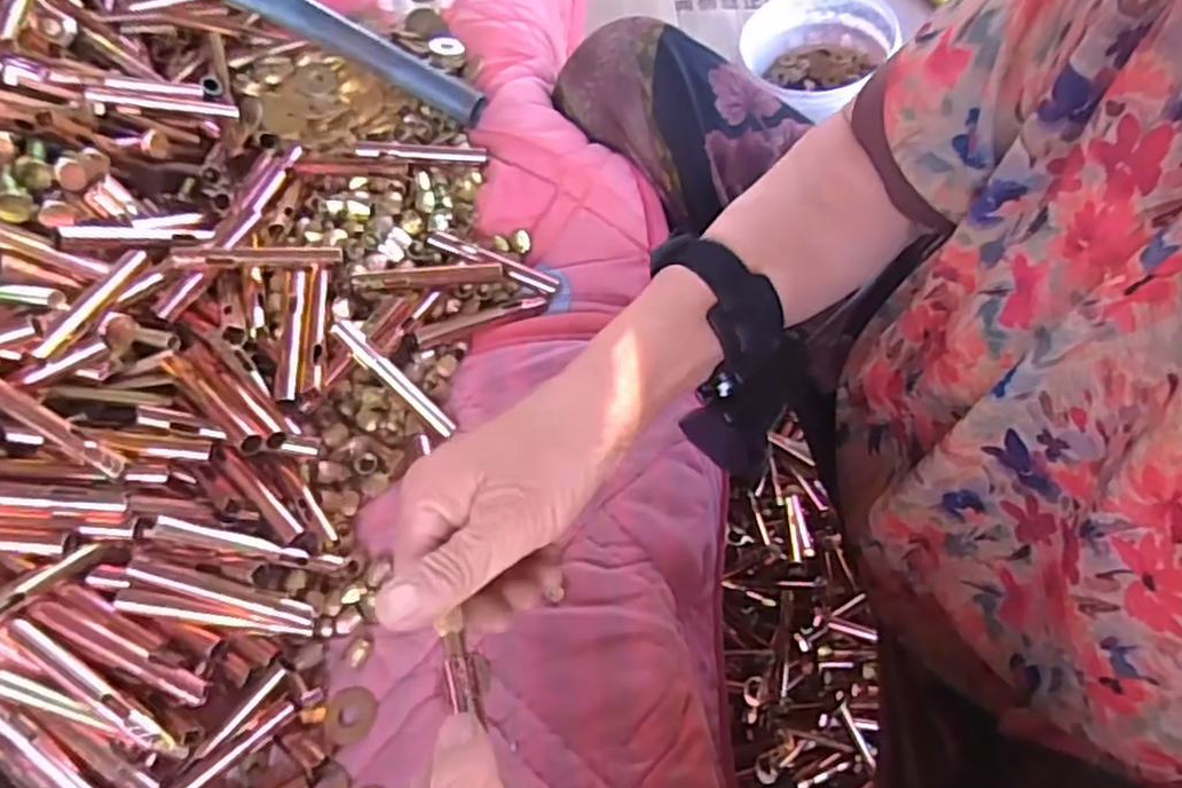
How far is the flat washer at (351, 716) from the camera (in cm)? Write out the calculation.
Edges: (347, 686), (347, 746)
Physical size ~ 2.8 cm
Apparent size = 746 - 686 = 60 px
Focal length ~ 740 px
Depth = focal length * physical size / apparent size = 740 * 2.8 / 60 = 34.5 cm
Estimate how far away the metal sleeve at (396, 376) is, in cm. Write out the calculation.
Edges: (333, 321), (451, 436)
Physical size ~ 9.0 cm
Apparent size = sqrt((451 - 333)**2 + (436 - 321)**2) = 165 px
Depth = focal length * physical size / apparent size = 740 * 9.0 / 165 = 40.4 cm
